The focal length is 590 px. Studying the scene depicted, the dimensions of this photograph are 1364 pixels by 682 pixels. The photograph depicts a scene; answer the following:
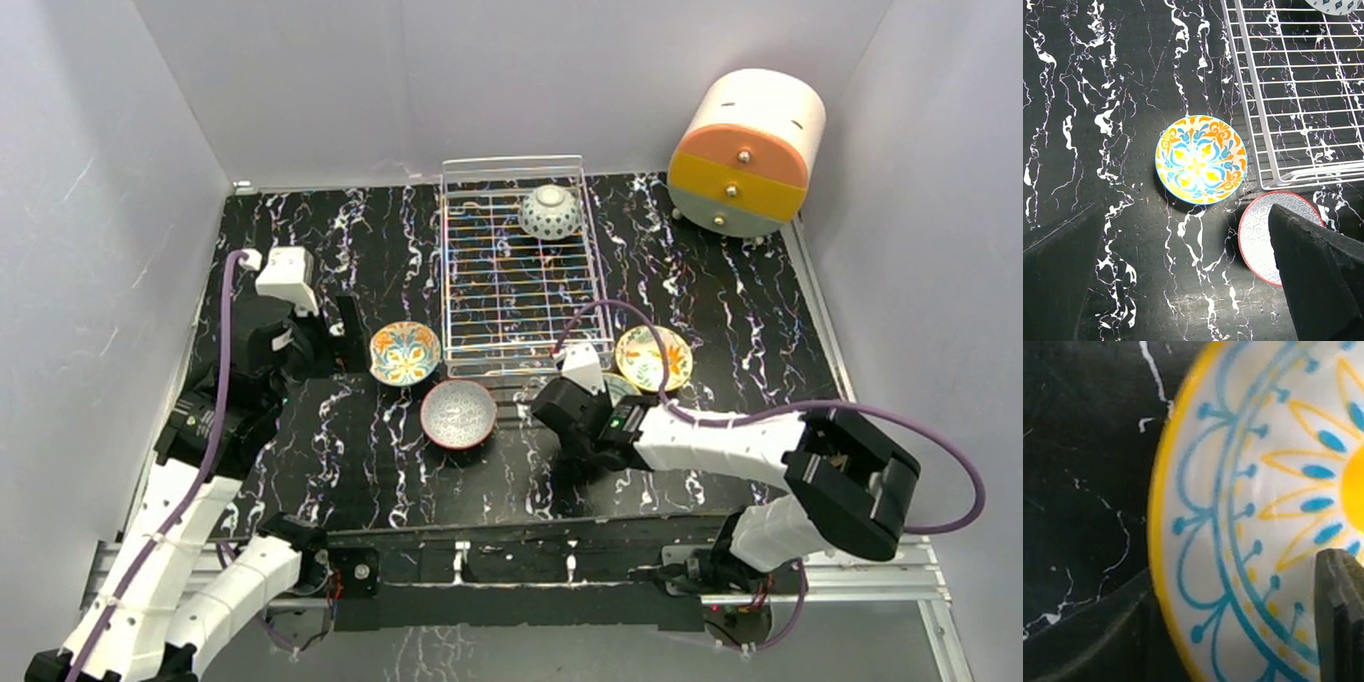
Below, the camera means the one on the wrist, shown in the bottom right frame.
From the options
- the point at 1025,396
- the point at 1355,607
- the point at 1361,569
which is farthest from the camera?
the point at 1025,396

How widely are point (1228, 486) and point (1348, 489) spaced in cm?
3.7

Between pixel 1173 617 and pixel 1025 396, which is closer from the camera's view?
pixel 1173 617

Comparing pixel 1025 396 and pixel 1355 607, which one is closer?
pixel 1355 607

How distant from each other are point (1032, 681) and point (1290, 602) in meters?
0.08

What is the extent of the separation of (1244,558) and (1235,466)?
21mm

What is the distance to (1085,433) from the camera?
0.529 feet

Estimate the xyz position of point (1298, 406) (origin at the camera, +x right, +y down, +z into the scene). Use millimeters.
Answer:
(25, -25, 136)

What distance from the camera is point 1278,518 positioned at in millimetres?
142

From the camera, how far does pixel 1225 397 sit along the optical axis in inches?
4.57

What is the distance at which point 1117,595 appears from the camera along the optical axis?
11.1cm

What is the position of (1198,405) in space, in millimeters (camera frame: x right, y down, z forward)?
(1, -20, 110)

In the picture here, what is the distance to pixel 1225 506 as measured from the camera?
0.13m

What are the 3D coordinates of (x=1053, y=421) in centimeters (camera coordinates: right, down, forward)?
(-3.6, -2.4, 16.1)

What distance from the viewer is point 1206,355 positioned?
106mm

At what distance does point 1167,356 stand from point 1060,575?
0.223 feet

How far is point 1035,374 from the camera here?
15.8cm

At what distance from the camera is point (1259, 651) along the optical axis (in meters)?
0.13

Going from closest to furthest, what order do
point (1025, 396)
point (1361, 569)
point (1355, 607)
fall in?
point (1355, 607) → point (1361, 569) → point (1025, 396)

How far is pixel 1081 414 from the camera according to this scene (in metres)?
0.16

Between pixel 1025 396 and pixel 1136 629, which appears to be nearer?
pixel 1136 629
